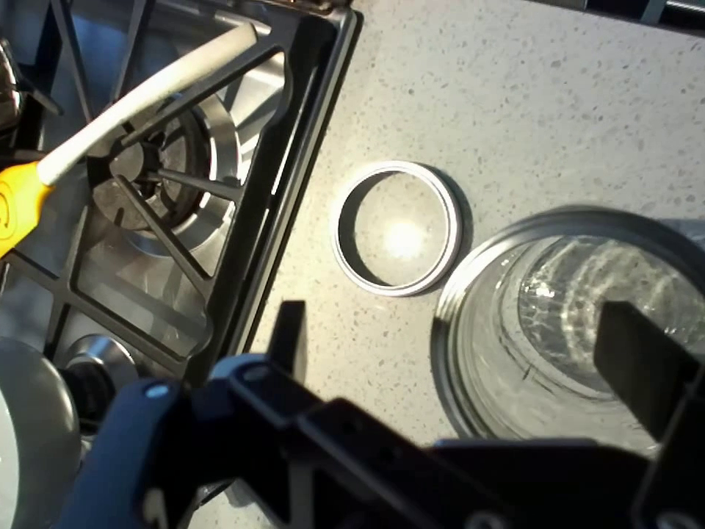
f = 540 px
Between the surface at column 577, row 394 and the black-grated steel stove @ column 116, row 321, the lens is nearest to the surface at column 577, row 394.
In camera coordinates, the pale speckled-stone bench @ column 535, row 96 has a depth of 0.320 m.
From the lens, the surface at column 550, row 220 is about 0.181 m away.
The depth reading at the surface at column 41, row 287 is 0.487 m.
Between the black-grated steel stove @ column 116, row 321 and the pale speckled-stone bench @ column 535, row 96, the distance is 0.334 m.
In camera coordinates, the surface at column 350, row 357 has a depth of 0.374 m.
